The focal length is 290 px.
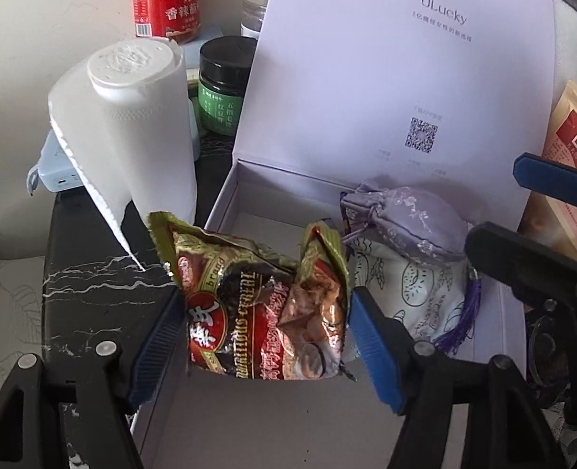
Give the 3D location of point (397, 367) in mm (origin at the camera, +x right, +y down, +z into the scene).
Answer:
(31, 38, 73)

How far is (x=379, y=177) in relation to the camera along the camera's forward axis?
0.18 metres

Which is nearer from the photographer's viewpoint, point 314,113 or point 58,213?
point 314,113

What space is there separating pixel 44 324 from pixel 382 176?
0.866 feet

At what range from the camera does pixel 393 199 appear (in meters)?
0.15

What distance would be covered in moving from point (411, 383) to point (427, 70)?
0.17m

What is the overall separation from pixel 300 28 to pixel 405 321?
0.18 metres

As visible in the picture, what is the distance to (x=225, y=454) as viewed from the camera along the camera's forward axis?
139mm

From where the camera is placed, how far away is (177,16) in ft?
0.68

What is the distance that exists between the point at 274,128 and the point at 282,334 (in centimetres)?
12.7

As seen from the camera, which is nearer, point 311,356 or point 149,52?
point 311,356

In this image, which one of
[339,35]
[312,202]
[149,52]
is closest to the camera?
[149,52]

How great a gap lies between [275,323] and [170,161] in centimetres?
11.4

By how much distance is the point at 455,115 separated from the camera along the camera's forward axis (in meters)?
0.16

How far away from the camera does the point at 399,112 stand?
0.16 m

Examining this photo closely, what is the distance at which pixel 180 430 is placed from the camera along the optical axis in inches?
5.57

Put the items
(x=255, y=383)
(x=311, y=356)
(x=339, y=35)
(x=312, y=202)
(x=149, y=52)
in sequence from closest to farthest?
(x=311, y=356)
(x=149, y=52)
(x=339, y=35)
(x=255, y=383)
(x=312, y=202)

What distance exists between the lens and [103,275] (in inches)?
7.29

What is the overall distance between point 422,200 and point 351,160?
0.05m

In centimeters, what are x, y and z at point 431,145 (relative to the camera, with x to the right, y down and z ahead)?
(9.3, -5.5, 16.7)

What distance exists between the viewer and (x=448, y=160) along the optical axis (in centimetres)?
17.0

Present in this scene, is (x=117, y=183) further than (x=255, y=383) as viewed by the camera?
No

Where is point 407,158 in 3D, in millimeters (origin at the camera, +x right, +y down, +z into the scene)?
(76, -47, 172)
